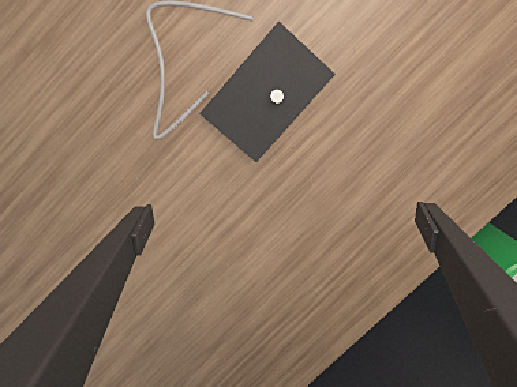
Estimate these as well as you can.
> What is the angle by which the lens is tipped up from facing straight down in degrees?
15
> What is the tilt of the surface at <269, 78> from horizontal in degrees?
0
